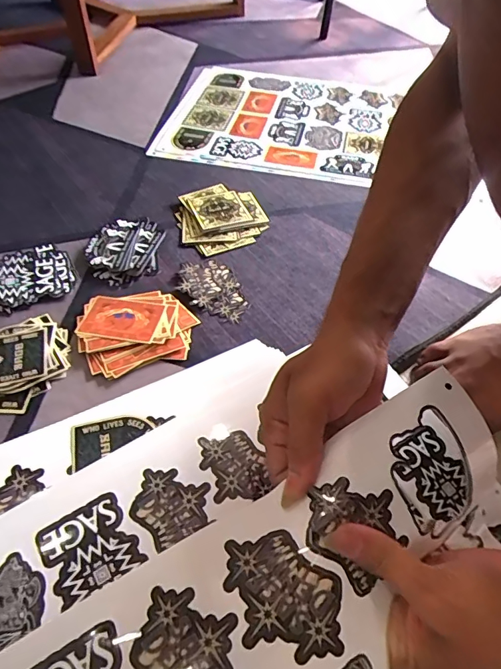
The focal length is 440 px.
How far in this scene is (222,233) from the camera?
1.775 ft

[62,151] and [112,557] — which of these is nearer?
[112,557]

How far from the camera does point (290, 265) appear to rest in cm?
51.8

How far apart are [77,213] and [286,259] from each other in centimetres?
27.7

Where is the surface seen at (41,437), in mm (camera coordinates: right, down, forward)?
(-173, 85, 363)

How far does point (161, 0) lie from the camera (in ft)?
3.562

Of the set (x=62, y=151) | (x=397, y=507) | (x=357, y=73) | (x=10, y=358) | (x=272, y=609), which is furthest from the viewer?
(x=357, y=73)

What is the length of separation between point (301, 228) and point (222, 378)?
251 mm

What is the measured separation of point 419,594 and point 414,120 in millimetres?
326

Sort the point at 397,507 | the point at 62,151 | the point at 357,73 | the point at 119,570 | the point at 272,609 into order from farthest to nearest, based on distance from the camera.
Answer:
the point at 357,73, the point at 62,151, the point at 119,570, the point at 397,507, the point at 272,609

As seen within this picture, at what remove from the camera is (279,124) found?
71.4 cm

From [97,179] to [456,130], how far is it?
18.29 inches

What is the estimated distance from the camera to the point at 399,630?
23.3cm

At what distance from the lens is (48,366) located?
1.345ft

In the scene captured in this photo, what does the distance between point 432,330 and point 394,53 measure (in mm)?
706

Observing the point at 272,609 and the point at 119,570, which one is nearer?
the point at 272,609

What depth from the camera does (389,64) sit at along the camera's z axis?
86.2 centimetres

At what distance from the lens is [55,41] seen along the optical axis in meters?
0.868

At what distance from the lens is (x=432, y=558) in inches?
11.02

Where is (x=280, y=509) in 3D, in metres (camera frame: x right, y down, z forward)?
(0.018, 0.106, 0.265)

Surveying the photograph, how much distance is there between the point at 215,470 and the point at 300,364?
11.6cm

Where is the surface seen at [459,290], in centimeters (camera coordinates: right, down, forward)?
(23.8, -5.0, 50.1)

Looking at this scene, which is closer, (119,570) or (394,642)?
(394,642)
